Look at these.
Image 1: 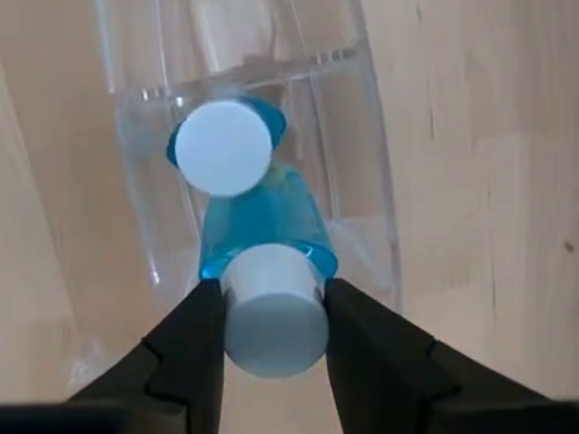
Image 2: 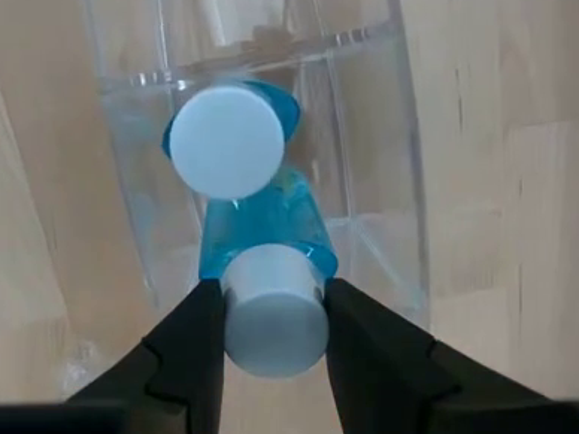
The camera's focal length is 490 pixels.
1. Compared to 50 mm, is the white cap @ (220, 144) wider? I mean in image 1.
No.
